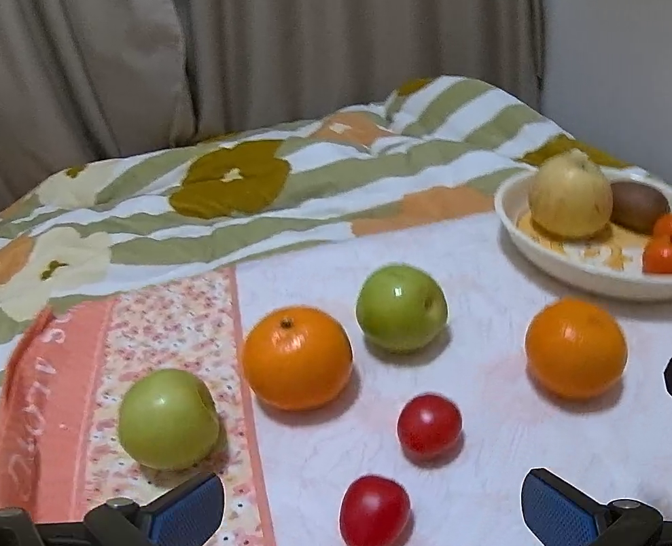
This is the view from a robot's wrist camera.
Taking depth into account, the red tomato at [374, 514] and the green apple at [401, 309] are 0.123 m apart.
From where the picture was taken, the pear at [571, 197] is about 0.360 m away.
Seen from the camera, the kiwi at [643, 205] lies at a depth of 0.376 m.
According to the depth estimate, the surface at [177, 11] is 1.067 m from the camera.
